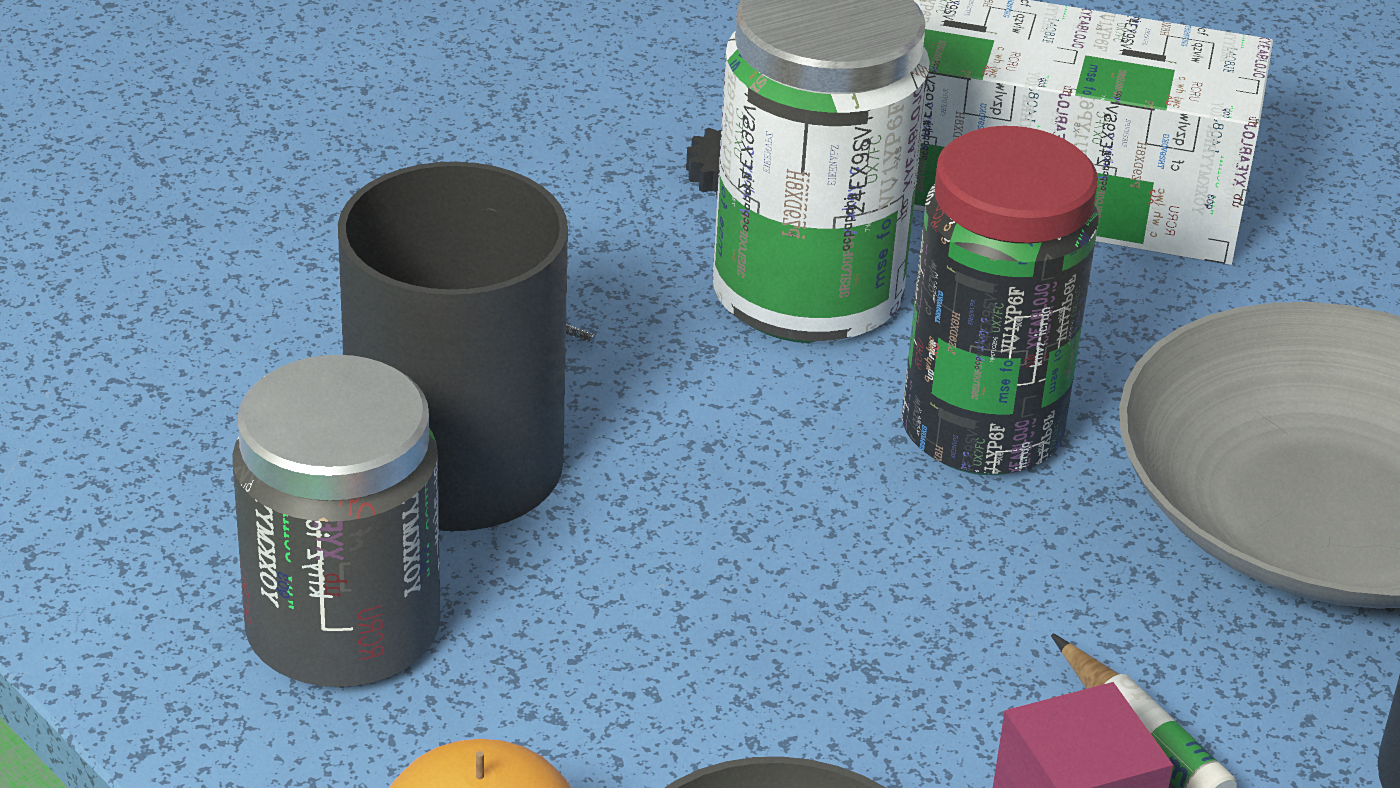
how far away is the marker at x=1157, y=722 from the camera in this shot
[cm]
100.4 cm.
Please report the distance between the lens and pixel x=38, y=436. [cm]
112.4 cm.
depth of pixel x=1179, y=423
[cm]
113.8 cm.
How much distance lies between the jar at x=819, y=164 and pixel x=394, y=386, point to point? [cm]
22.4 cm.
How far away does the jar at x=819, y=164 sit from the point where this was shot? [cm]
113.0 cm.
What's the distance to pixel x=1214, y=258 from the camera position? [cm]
124.9 cm.
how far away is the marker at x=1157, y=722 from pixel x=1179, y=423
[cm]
17.2 cm.
